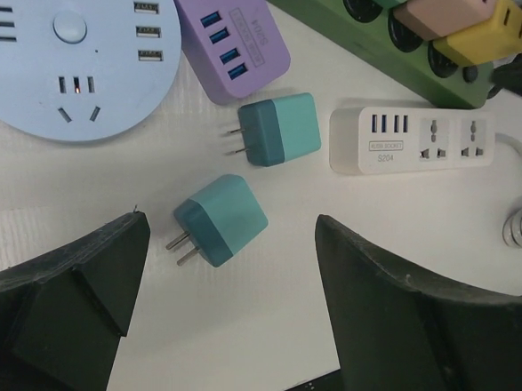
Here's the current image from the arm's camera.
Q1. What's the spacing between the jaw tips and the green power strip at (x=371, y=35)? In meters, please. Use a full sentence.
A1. The gap between the jaw tips and the green power strip at (x=371, y=35) is about 0.177 m.

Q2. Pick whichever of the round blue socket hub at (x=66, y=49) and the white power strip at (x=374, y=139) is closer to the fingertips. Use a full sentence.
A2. Of the round blue socket hub at (x=66, y=49) and the white power strip at (x=374, y=139), the manipulator's fingertips sit nearer to the round blue socket hub.

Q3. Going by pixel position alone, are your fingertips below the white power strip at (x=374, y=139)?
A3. Yes.

